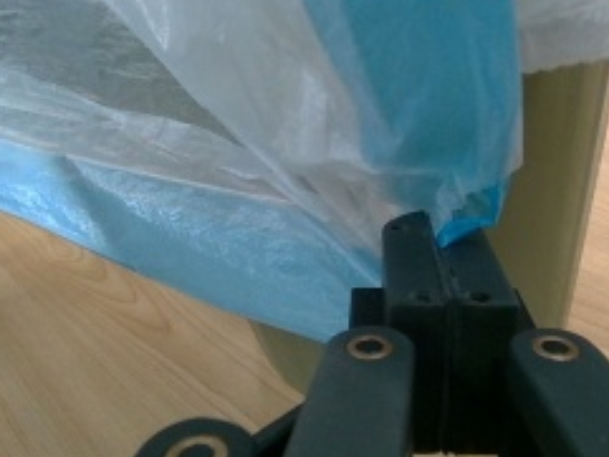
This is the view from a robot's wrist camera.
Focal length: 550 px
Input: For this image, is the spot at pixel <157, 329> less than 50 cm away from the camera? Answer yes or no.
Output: Yes
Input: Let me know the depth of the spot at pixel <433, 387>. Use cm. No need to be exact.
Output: 8 cm
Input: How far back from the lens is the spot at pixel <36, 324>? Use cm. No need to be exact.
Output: 34 cm
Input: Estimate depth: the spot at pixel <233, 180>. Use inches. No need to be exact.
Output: 6 in
